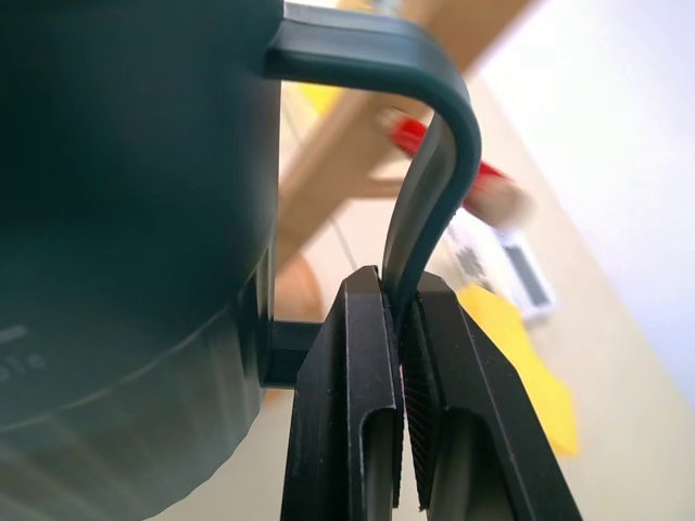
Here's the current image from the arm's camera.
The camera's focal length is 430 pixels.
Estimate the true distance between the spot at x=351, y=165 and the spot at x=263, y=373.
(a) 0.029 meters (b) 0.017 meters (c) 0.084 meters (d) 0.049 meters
c
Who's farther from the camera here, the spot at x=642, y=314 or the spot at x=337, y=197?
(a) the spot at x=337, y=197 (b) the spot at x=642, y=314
b
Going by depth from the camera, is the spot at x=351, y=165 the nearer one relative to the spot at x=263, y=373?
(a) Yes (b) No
b
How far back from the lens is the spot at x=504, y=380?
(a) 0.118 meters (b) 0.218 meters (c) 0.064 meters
c
